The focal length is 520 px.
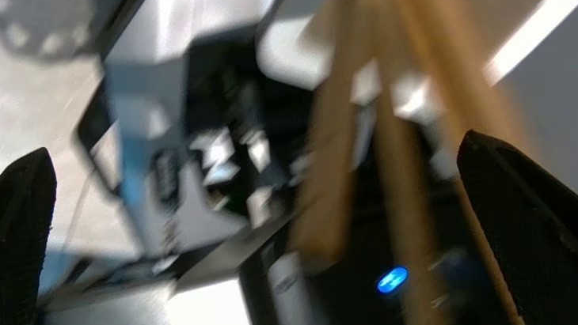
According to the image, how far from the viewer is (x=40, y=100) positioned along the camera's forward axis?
2.665 ft

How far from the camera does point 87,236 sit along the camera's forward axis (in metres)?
1.082

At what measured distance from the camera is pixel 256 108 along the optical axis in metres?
0.669

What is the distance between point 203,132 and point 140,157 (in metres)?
0.091

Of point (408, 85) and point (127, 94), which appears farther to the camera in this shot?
point (127, 94)

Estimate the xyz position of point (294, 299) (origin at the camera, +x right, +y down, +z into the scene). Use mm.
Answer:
(3, 108, 408)

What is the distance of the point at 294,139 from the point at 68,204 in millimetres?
539

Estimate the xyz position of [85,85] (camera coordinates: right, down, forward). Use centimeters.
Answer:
(-33.8, -13.0, 81.6)

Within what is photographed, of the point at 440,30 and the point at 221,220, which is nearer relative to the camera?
the point at 440,30

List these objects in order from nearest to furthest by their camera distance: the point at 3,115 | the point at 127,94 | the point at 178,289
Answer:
1. the point at 178,289
2. the point at 127,94
3. the point at 3,115

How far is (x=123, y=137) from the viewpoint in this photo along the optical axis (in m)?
0.609

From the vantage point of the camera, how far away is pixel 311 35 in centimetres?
13.6

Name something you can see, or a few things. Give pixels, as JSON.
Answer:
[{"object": "chopsticks", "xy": [405, 155]}]

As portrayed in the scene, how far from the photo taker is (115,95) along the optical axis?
55.8cm

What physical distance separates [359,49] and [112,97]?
1.555 ft

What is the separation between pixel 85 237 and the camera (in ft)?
3.558

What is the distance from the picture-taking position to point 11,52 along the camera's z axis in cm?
73.8

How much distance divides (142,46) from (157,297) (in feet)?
0.847
